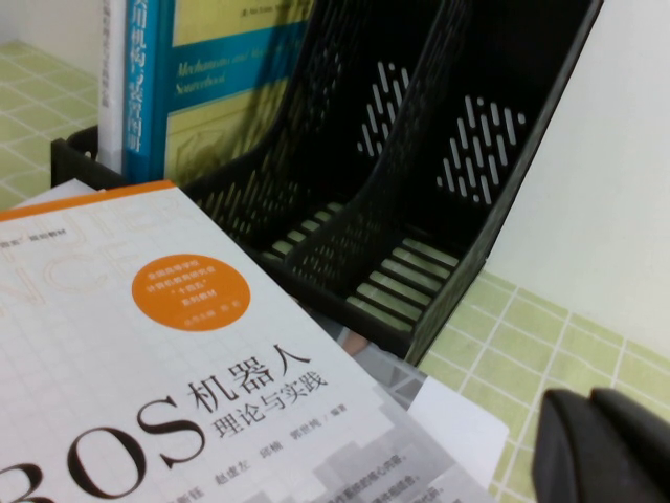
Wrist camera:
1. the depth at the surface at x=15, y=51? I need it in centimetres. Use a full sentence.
The camera is separated from the surface at x=15, y=51 by 65.3 centimetres.
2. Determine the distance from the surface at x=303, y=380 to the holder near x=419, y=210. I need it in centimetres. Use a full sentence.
distance from the surface at x=303, y=380 to the holder near x=419, y=210 is roughly 29.5 centimetres
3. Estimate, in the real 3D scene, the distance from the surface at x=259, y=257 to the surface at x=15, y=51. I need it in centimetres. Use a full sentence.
Taking depth into account, the surface at x=259, y=257 and the surface at x=15, y=51 are 48.2 centimetres apart.
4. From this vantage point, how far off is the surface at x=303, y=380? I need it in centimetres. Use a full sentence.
The surface at x=303, y=380 lies at roughly 24.4 centimetres from the camera.
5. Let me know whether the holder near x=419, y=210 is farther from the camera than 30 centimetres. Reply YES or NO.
YES.
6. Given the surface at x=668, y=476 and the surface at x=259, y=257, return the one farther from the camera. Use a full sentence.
Comparing the surface at x=259, y=257 and the surface at x=668, y=476, the more distant object is the surface at x=259, y=257.
